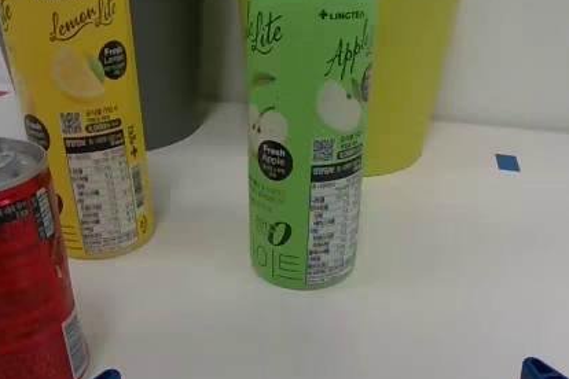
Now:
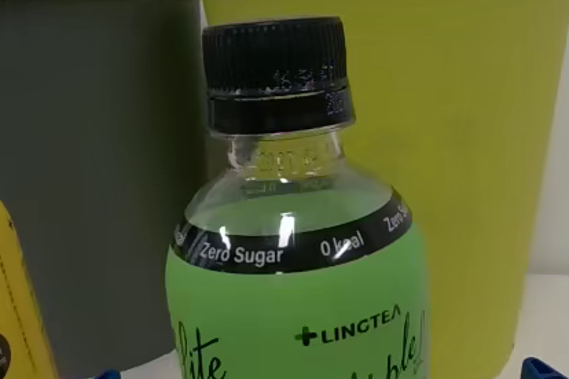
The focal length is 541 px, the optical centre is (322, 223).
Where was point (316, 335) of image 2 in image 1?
[327, 15]
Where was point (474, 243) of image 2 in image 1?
[400, 59]
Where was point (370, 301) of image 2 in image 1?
[352, 4]
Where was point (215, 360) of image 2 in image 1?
[277, 28]
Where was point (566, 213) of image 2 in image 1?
[469, 73]
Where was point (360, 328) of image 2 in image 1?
[346, 16]
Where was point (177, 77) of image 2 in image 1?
out of view
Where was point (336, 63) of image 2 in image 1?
out of view
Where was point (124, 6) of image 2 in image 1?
out of view
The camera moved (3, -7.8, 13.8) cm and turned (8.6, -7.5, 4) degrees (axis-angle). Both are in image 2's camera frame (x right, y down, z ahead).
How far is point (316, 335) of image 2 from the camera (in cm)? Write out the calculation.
Same point in image 1: (327, 15)
Lens distortion: small
Corrected for the turn = (327, 15) rotated by (-8.6, 7.5, -4) degrees = (385, 100)
Parallax in y = 100 - 335 = -235 px
Pixels from centre = 100 - 223 = -123 px
Depth = (focal length * move down - pixels from centre * move ahead) / parallax = (541 * (-7.8) - (-123) * 13.8) / (-235) = (-4219.8 - (-1697.4)) / (-235) = -2522.4 / (-235) = 10.7 cm
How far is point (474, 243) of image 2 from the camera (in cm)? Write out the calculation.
Same point in image 1: (400, 59)
Lens distortion: small
Corrected for the turn = (400, 59) rotated by (-8.6, 7.5, -4) degrees = (461, 134)
Parallax in y = 134 - 243 = -109 px
Pixels from centre = 134 - 223 = -89 px
Depth = (focal length * move down - pixels from centre * move ahead) / parallax = (541 * (-7.8) - (-89) * 13.8) / (-109) = (-4219.8 - (-1228.2)) / (-109) = -2991.6 / (-109) = 27.4 cm
